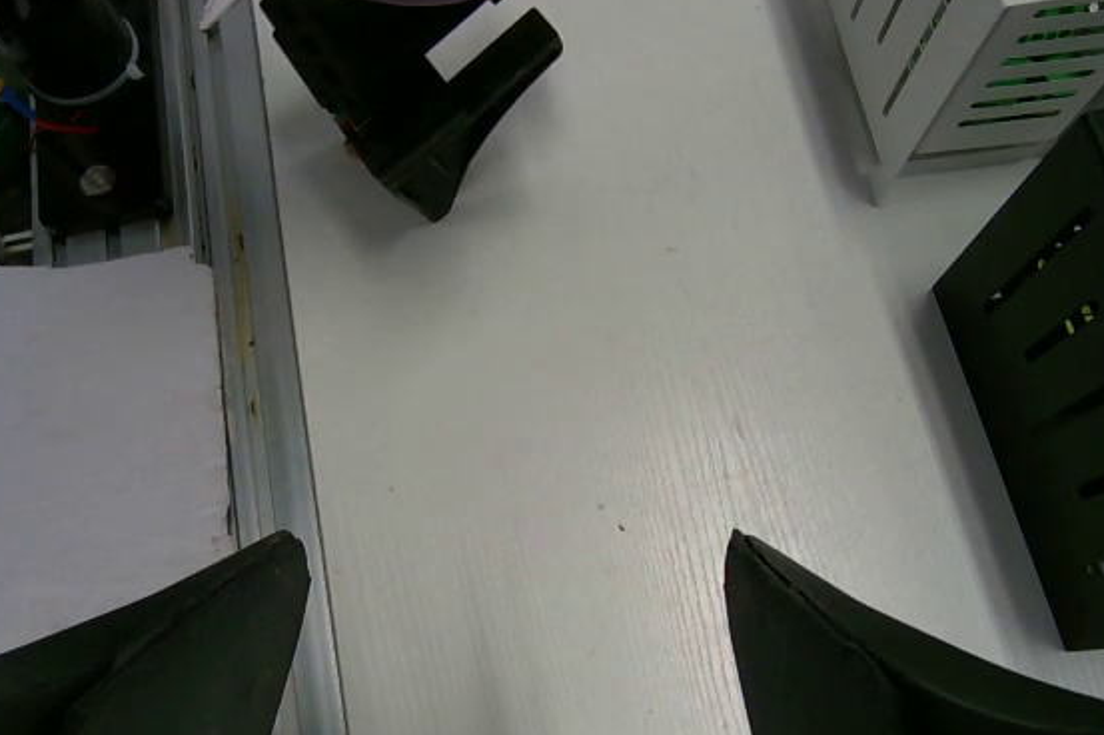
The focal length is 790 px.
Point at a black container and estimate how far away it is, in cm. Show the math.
Location: (1063, 302)
Opposite edges: (1060, 140), (1060, 628)
Size in pixels = 628 - 140 = 488 px
Actual size ≈ 20.8 cm
Depth = focal length × actual size / size in pixels = 790 × 20.8 / 488 = 33.7 cm
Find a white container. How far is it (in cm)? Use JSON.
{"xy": [975, 64], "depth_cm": 32.5}
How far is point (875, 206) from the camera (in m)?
0.419
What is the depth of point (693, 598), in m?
0.363
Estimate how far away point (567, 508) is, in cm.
37.7
